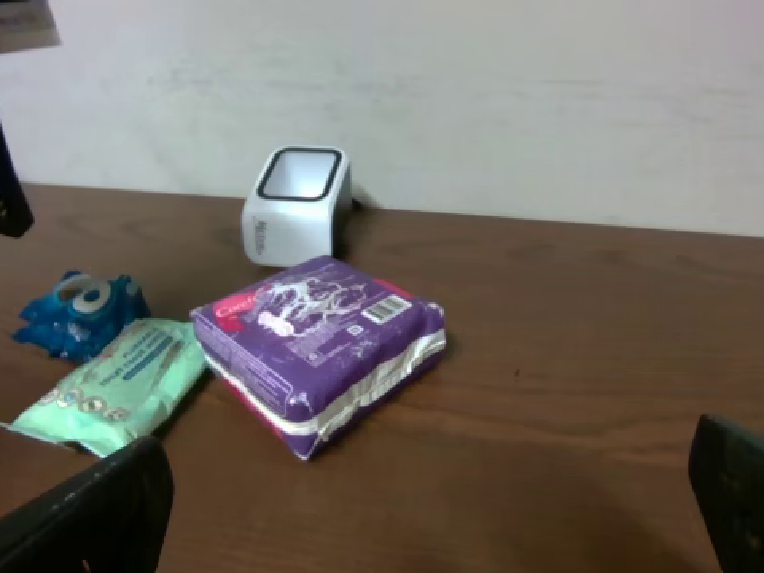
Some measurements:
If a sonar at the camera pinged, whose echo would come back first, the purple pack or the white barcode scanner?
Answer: the purple pack
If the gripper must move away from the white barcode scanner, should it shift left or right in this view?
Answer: right
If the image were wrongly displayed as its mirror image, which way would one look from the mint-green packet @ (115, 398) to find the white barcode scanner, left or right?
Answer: left
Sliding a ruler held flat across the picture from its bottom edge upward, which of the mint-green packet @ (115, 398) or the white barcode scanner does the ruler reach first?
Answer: the mint-green packet
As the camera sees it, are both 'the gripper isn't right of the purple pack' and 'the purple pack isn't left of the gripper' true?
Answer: no
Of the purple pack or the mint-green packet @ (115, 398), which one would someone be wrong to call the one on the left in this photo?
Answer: the purple pack
